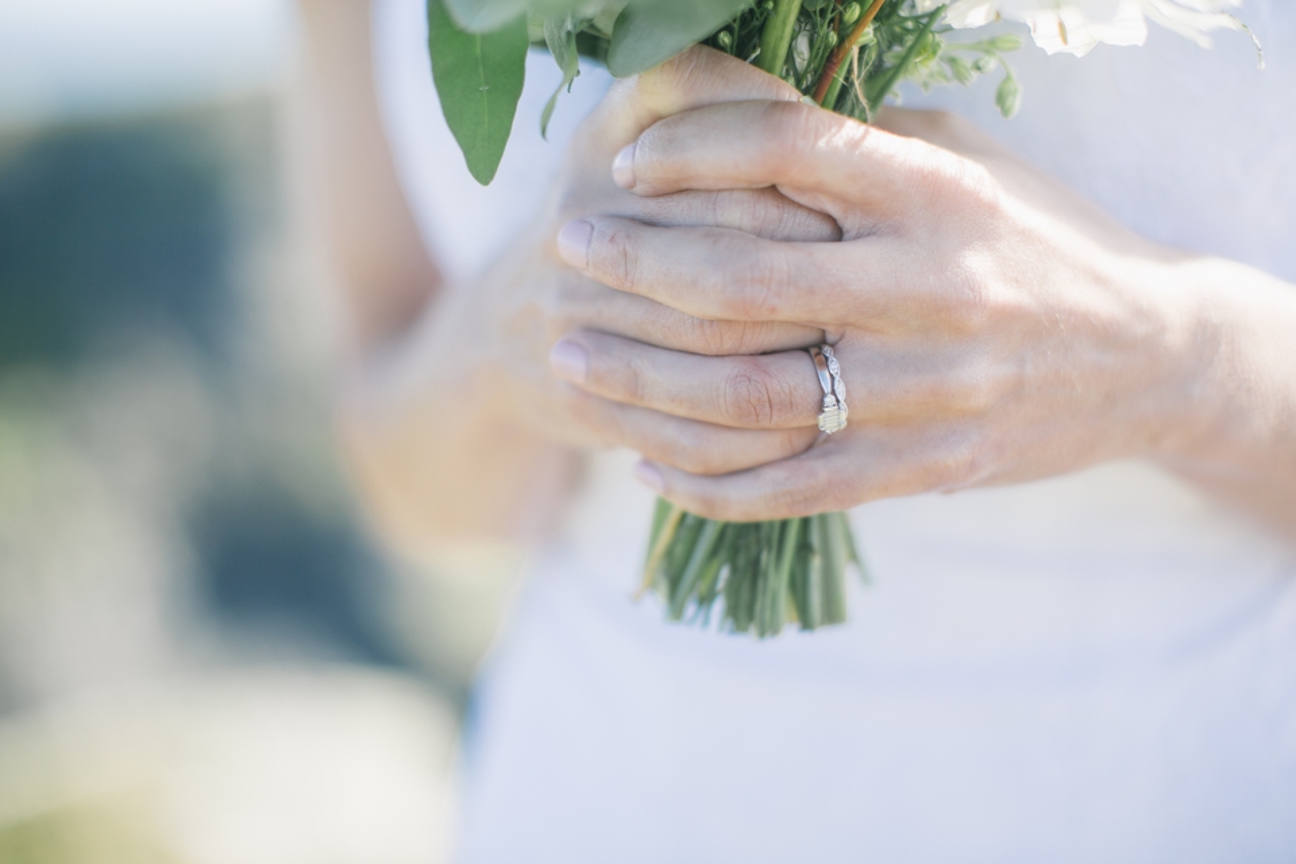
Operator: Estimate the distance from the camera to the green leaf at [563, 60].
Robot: roughly 23.3 cm
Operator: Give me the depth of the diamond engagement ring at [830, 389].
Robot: roughly 25.4 cm
